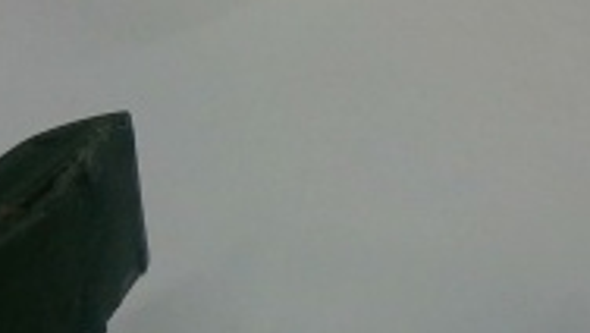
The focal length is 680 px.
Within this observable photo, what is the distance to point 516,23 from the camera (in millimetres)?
276

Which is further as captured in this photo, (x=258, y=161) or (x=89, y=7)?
(x=89, y=7)

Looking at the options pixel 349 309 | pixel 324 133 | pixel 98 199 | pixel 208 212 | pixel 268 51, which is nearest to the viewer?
pixel 98 199

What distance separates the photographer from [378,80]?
242mm

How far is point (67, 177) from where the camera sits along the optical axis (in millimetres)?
76

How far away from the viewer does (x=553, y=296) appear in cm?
17.5

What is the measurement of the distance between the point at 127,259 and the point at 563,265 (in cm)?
13.4

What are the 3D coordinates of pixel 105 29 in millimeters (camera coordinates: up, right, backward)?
(49, -67, -256)

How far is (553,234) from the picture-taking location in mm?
191

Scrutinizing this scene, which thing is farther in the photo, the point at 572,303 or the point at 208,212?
the point at 208,212

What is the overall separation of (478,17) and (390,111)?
79 millimetres

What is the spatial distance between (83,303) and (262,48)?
18.3 cm

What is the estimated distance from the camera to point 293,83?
23.9 centimetres

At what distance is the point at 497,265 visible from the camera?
182 mm

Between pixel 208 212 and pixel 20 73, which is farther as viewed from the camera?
pixel 20 73

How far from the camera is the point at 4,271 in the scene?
67 millimetres

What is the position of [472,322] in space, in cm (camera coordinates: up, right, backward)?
(-3.9, 4.5, -17.0)

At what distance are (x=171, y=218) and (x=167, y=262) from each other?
1.5 cm

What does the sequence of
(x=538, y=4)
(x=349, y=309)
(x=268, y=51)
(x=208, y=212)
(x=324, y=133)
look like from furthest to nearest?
(x=538, y=4)
(x=268, y=51)
(x=324, y=133)
(x=208, y=212)
(x=349, y=309)

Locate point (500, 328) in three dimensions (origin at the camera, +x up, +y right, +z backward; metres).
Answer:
(-0.041, 0.052, -0.168)

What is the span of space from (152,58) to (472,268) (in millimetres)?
132

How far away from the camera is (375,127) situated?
222 millimetres

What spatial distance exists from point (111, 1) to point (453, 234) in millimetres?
161
